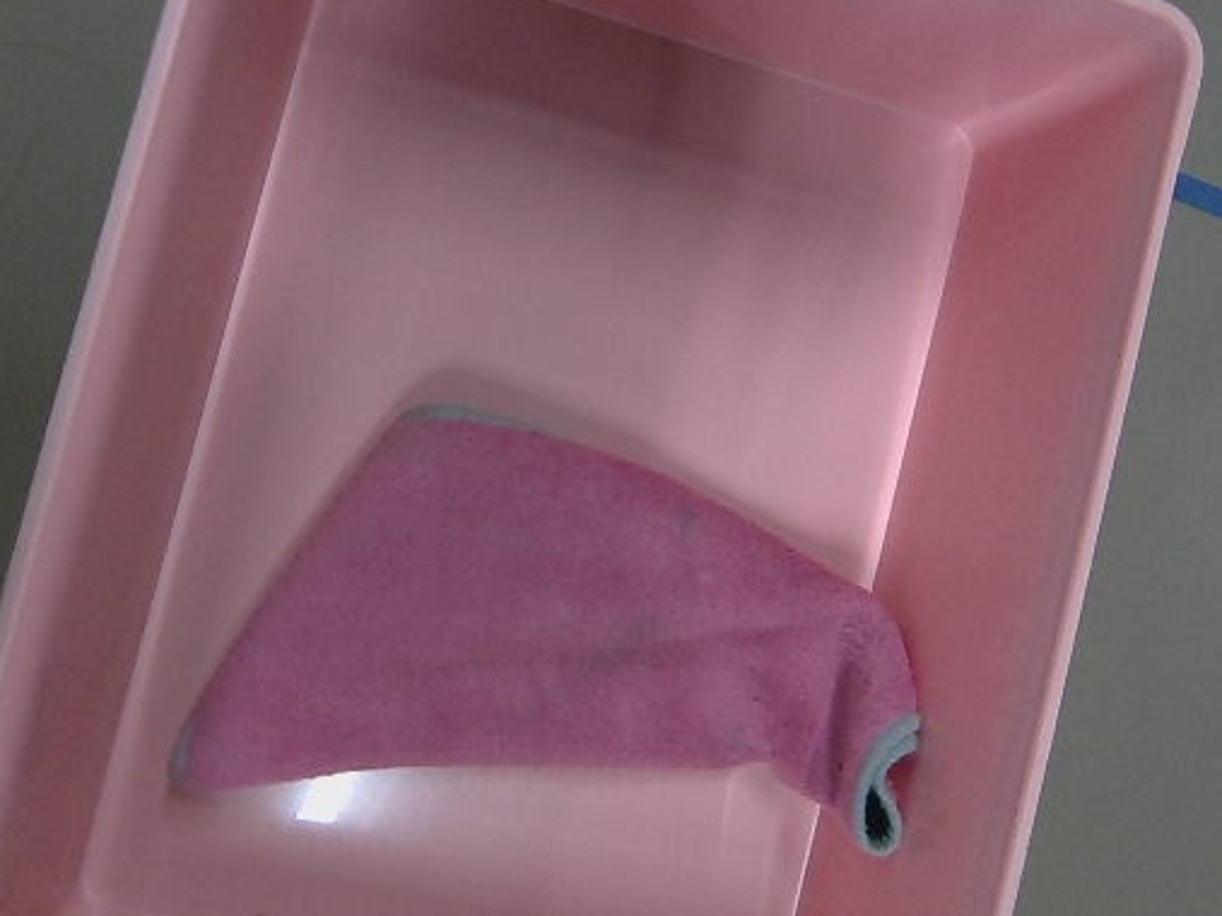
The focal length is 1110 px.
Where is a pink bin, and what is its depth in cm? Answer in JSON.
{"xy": [1037, 418], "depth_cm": 31.3}
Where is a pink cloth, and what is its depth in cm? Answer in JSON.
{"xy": [548, 647], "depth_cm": 34.0}
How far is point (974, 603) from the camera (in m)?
0.32
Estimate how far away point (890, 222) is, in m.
0.38
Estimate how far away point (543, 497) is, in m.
0.34
